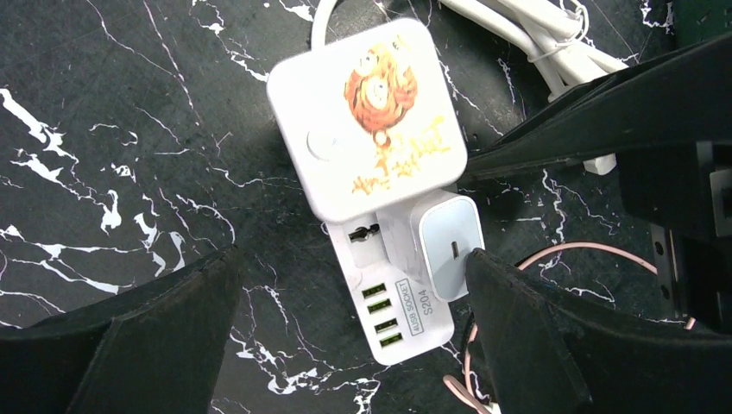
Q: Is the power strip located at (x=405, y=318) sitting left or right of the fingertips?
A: right
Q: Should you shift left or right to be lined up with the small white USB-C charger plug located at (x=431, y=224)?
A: right
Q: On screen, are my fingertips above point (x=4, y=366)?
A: yes
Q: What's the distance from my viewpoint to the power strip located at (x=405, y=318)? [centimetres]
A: 20
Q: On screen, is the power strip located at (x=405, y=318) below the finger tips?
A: yes
